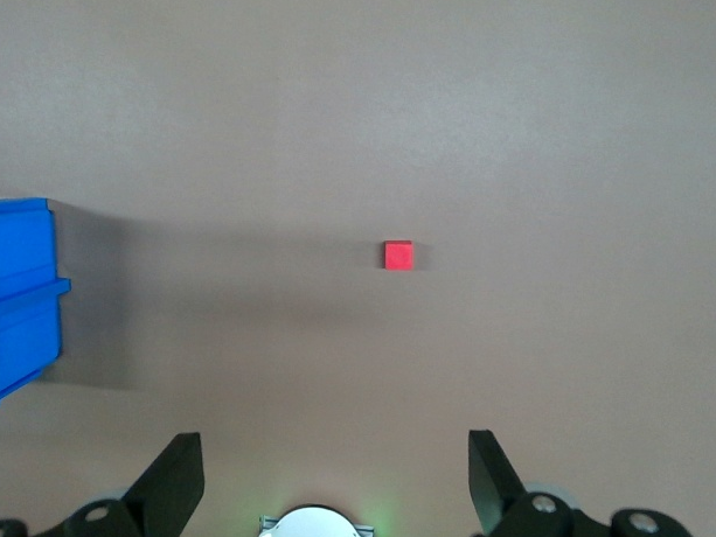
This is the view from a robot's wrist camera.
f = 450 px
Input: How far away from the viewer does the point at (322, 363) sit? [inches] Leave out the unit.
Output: 26.6
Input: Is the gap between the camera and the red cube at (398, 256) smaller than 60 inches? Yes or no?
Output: yes
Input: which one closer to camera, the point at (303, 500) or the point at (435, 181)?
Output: point at (435, 181)
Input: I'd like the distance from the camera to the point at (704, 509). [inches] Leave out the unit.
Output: 27.3
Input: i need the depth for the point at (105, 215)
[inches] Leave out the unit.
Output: 25.4
